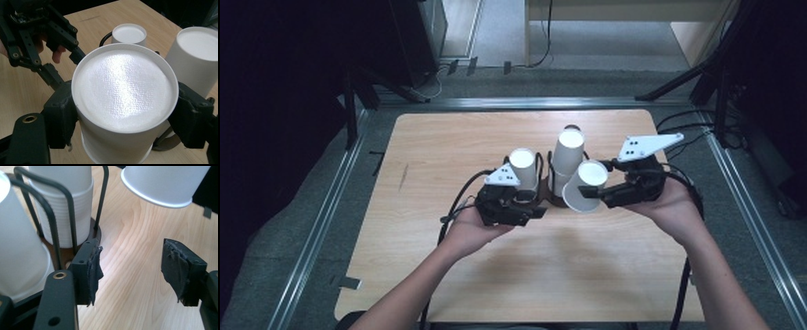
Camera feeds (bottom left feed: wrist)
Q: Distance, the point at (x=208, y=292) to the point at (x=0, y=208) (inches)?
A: Approximately 4.7in.
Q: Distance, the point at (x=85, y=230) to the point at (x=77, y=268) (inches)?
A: Approximately 6.6in.
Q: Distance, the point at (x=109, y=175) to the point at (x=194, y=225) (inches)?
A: Approximately 10.3in.
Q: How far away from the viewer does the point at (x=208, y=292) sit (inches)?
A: Approximately 2.6in.
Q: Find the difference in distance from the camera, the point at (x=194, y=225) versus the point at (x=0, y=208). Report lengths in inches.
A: Approximately 10.2in.
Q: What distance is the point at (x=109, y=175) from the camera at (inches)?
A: Approximately 16.3in.
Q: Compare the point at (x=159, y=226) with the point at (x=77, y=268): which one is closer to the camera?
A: The point at (x=77, y=268).
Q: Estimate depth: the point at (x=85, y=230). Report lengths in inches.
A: Approximately 9.3in.
